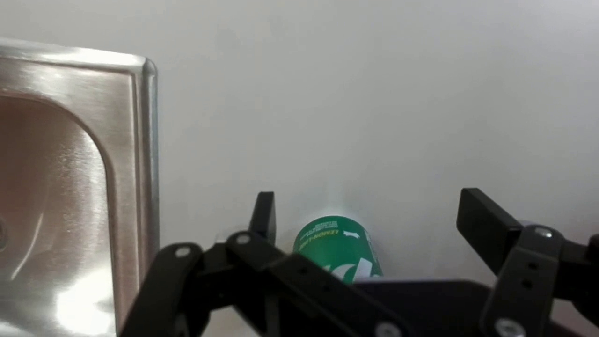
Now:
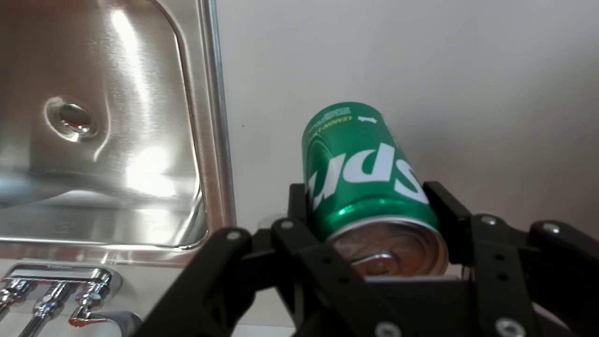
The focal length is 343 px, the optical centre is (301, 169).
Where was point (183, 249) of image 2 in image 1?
out of view
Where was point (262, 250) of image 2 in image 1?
on the gripper
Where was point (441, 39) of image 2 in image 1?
[426, 191]
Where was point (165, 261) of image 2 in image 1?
out of view
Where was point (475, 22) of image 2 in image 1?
[466, 176]
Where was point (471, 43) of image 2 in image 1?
hidden
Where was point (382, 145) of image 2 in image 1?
moved
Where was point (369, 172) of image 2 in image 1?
out of view
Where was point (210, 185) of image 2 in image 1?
hidden
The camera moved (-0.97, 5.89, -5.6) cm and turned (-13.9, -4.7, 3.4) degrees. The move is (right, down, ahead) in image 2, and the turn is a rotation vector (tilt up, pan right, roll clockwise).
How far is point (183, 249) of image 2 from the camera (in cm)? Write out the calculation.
In image 1: out of view, so can't triangulate
Estimated depth ~ 42.9 cm
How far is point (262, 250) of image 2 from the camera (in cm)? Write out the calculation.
In image 1: it moves with the camera, so can't triangulate
Estimated depth ~ 11.8 cm
